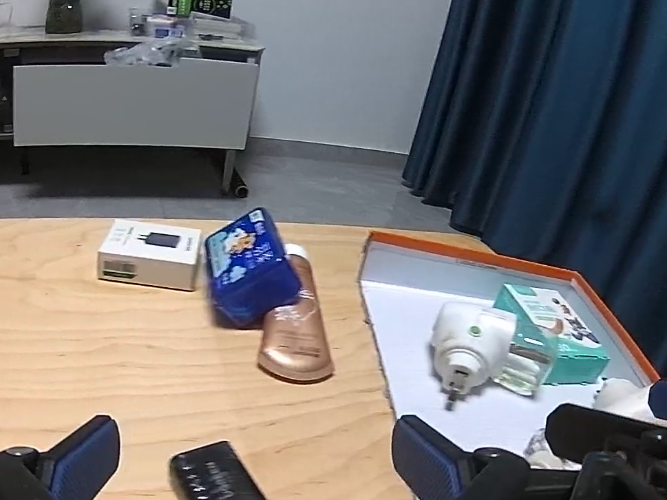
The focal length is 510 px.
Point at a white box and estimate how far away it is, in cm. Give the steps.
Pixel: (150, 252)
Endpoints: (100, 247), (199, 260)
Span in the image = √((199 - 100)² + (260 - 247)²) = 100 px
Actual span ≈ 7.8 cm
Distance = focal length · actual span / span in the image = 510 · 7.8 / 100 = 39.8 cm
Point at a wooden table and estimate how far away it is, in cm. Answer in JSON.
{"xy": [40, 359], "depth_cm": 30.5}
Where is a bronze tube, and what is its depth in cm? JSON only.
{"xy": [298, 338], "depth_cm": 34.2}
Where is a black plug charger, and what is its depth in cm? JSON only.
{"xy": [222, 493], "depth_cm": 22.7}
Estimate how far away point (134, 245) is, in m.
0.388
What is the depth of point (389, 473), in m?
0.276
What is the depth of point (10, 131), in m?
1.178
